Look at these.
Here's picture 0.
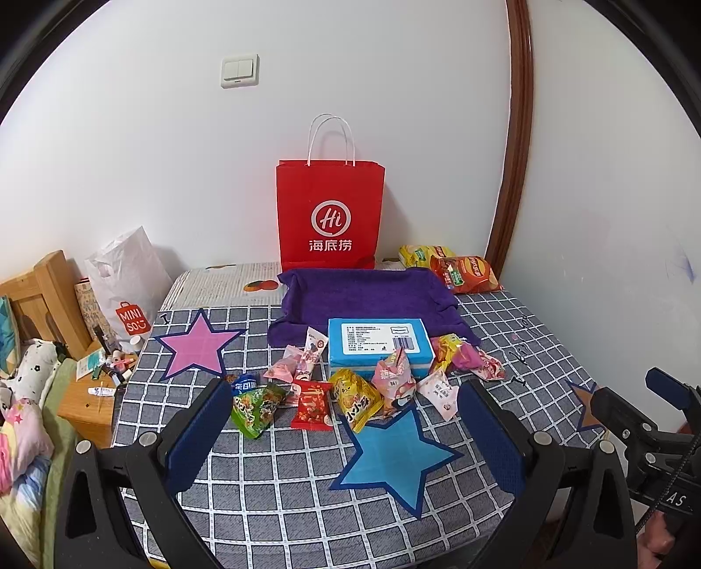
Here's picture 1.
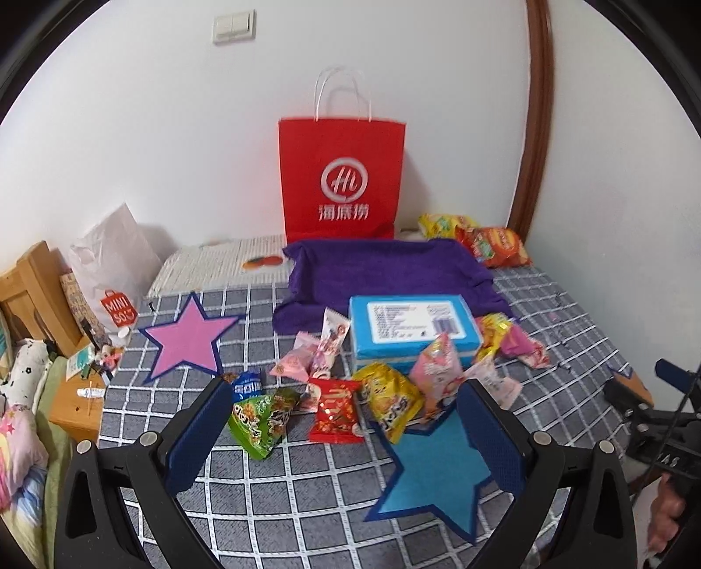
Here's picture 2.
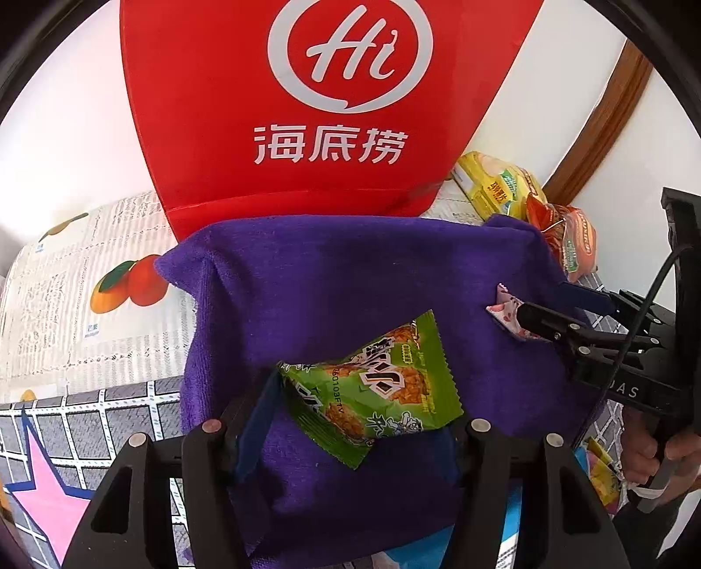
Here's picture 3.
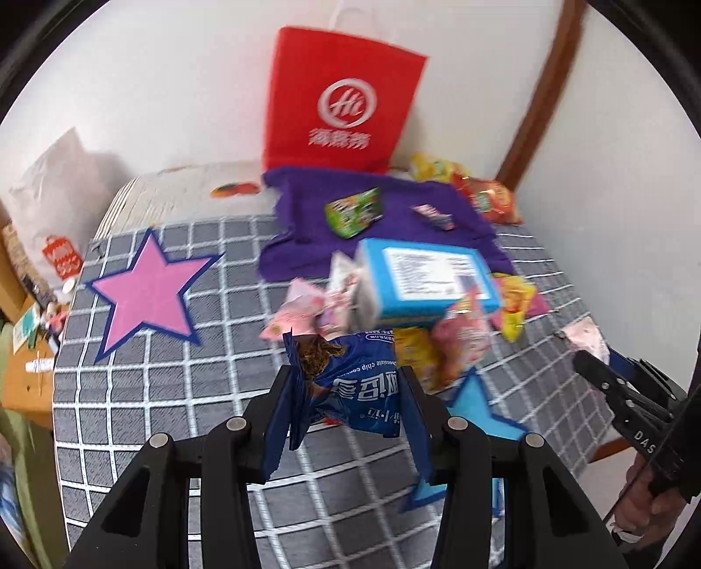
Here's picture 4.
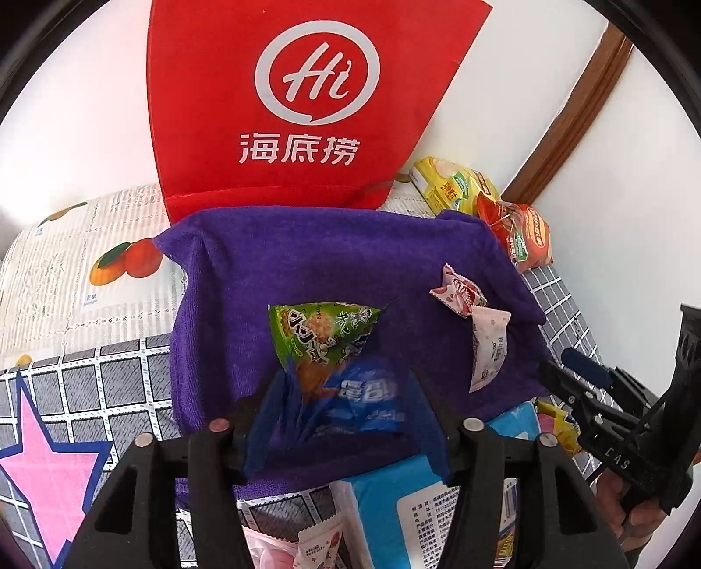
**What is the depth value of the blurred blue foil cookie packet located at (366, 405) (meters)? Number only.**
0.172

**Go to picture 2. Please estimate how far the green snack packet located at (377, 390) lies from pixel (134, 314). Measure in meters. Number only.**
0.181

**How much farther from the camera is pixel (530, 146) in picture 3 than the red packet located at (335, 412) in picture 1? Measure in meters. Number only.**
0.295

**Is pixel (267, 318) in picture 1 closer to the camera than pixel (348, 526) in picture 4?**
no

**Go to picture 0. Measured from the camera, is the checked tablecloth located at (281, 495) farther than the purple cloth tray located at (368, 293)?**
no

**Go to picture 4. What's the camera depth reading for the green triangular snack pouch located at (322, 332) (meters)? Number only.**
0.163

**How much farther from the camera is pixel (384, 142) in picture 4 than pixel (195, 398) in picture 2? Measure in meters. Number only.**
0.086

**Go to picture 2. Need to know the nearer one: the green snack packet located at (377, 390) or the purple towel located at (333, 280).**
green snack packet

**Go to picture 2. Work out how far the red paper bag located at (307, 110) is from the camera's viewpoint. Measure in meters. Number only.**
0.116

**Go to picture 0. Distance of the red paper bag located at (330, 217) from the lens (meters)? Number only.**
0.557

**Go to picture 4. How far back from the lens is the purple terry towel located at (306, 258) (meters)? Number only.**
0.234

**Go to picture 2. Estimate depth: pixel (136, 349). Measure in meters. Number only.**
0.144

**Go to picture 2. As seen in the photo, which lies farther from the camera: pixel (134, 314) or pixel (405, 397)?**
pixel (134, 314)

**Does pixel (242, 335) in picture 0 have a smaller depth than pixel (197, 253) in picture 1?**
yes

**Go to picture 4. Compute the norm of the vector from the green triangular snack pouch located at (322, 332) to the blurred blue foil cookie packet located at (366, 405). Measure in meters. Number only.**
0.058

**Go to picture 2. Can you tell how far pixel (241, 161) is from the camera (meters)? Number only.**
0.135

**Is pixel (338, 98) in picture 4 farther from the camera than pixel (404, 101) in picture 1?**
no

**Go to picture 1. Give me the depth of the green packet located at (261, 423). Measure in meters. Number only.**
0.229

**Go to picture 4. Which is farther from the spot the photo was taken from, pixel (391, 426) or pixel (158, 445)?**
pixel (391, 426)

